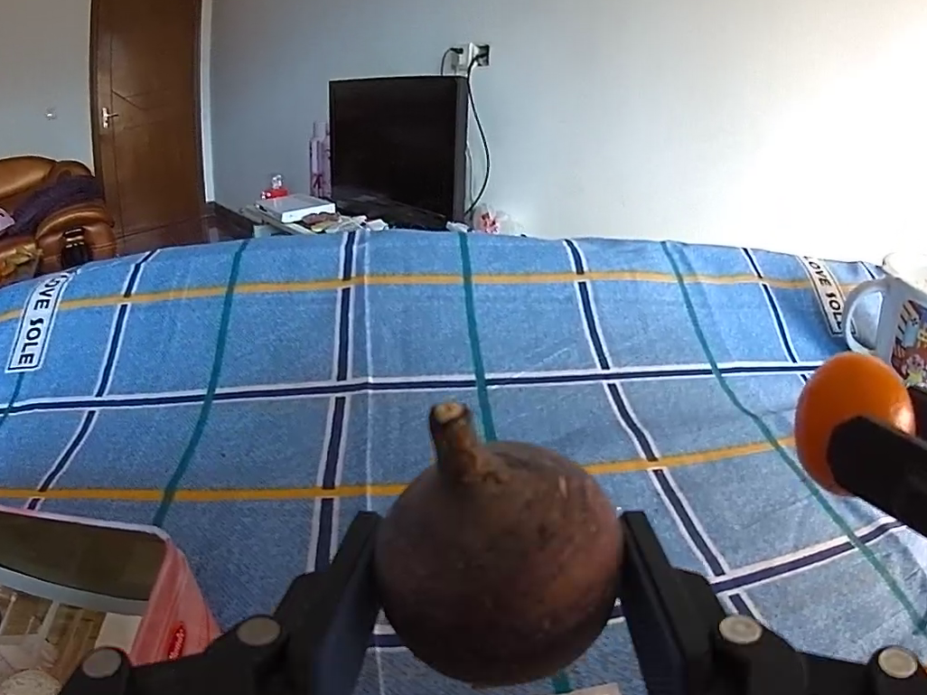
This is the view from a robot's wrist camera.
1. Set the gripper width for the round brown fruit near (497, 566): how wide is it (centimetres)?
I'd estimate 4.5 cm.
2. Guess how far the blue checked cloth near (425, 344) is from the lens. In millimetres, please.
Approximately 322 mm.
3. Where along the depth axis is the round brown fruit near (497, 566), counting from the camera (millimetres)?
Somewhere near 85 mm.
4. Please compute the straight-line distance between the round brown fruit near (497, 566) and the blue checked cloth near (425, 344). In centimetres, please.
Looks like 24.7 cm.
